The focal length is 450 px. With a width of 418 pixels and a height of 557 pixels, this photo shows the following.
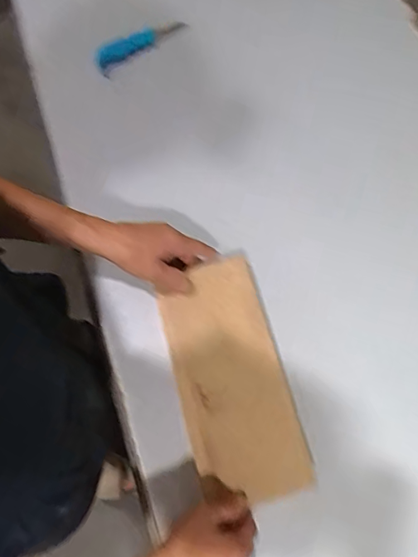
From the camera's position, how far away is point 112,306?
0.610 metres

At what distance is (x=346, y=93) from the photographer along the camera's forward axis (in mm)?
815

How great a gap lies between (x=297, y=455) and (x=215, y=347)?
16.1 centimetres

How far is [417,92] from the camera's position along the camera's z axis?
791 millimetres

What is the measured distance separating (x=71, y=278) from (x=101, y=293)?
0.156m

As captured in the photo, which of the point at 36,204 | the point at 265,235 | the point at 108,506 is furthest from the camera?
the point at 108,506

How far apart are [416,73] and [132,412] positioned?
74.1cm

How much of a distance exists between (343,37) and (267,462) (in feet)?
2.585

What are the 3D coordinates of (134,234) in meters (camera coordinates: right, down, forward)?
(-0.087, -0.051, 0.517)

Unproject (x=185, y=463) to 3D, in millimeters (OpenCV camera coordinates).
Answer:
(-28, 227, 547)

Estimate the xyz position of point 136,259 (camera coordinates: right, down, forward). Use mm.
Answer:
(-83, -22, 514)

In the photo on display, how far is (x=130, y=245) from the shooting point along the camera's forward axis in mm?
510

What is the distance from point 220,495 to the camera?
0.502m

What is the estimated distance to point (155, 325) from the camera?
0.593m

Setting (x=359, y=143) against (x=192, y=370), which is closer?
(x=192, y=370)

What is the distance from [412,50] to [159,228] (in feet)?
2.024

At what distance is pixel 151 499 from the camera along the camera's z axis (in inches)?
21.17

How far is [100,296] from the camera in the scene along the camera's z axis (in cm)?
62.1

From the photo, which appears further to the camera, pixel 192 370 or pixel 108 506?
pixel 108 506

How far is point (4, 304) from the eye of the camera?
435 mm

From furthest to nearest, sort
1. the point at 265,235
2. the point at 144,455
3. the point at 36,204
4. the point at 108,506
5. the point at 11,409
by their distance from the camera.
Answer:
the point at 108,506, the point at 265,235, the point at 144,455, the point at 36,204, the point at 11,409

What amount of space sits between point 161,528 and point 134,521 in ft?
2.865

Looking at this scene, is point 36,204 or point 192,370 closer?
point 36,204
